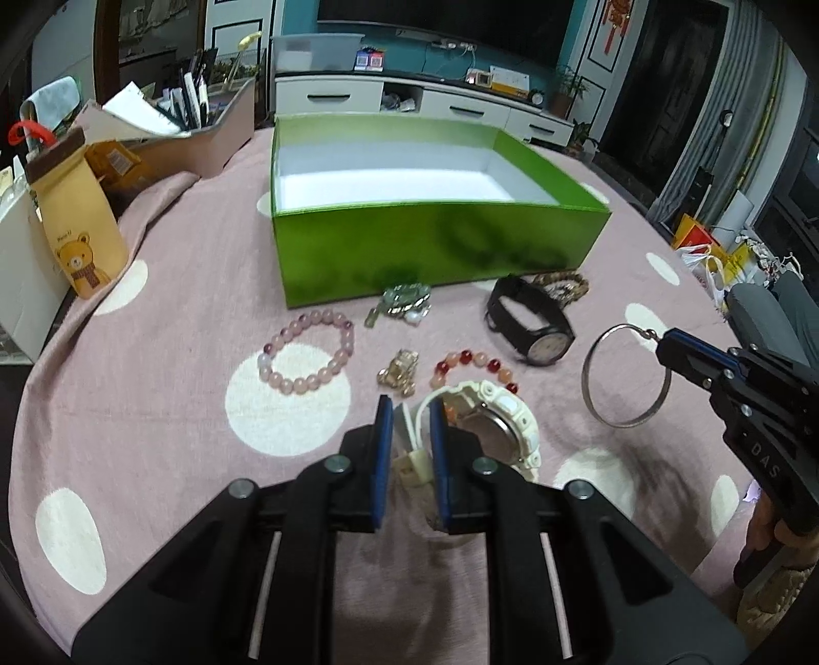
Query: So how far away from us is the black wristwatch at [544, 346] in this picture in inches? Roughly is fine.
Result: About 7 inches
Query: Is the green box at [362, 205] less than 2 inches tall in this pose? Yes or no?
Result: No
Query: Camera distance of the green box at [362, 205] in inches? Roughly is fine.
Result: About 6 inches
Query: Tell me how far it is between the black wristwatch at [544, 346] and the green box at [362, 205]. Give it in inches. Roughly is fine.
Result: About 5 inches
